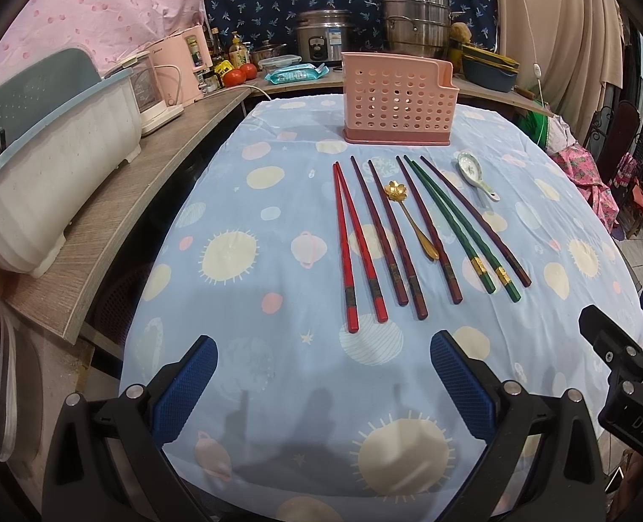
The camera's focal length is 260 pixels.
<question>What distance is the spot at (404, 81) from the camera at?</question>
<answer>about 29.6 cm</answer>
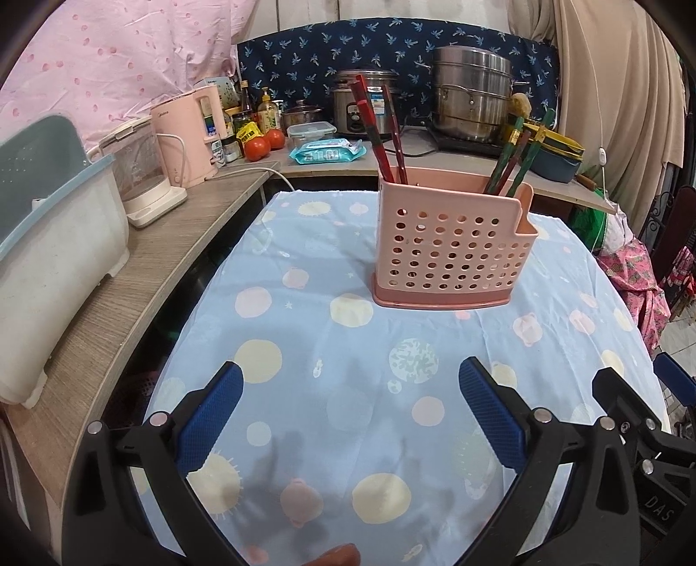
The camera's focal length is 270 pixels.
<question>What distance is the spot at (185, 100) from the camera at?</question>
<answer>about 42.8 cm</answer>
